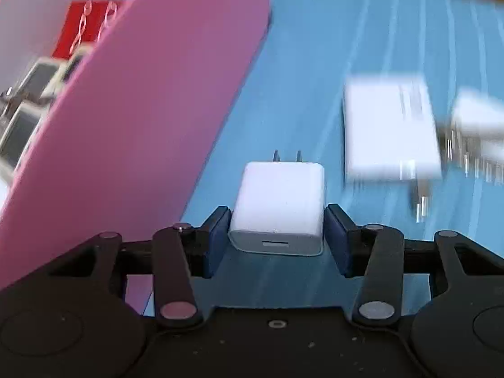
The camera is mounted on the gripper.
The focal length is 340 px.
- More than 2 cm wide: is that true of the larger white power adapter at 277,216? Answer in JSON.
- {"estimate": true}
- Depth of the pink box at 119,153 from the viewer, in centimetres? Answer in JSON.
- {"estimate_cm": 11.8}
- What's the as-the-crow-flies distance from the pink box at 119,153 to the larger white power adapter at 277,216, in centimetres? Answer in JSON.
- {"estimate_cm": 6.5}
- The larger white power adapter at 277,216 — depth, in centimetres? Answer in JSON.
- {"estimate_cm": 12.6}
